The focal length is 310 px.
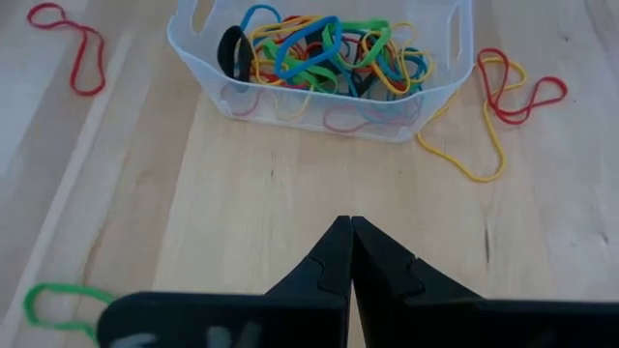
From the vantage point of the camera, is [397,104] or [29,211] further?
[29,211]

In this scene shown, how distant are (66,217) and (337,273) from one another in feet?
0.840

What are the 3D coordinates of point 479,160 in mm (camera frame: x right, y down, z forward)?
(135, -13, 252)

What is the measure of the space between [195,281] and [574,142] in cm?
31.9

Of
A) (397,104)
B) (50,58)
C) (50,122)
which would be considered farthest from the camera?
(50,58)

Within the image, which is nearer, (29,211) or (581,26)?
(29,211)

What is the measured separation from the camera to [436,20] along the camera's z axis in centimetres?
31.4

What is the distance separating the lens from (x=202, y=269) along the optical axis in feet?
0.724

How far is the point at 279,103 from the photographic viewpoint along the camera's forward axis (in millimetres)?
235

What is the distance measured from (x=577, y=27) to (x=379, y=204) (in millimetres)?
282

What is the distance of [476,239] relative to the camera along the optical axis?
0.228 m

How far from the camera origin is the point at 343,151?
257 mm

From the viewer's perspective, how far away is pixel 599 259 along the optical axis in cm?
22.2

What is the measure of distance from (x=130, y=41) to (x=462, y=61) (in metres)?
0.300

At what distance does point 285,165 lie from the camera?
0.252 meters

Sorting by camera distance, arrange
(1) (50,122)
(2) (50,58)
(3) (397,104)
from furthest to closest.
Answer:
(2) (50,58), (1) (50,122), (3) (397,104)

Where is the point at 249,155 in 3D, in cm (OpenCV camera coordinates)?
(-5.1, -1.8, 25.5)

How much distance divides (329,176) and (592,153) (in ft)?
0.715

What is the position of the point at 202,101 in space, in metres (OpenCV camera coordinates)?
(-0.097, -0.068, 0.276)

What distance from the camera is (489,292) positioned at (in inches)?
8.41

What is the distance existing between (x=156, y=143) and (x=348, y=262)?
0.238m

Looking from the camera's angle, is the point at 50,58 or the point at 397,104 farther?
the point at 50,58

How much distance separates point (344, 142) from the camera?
0.259 m
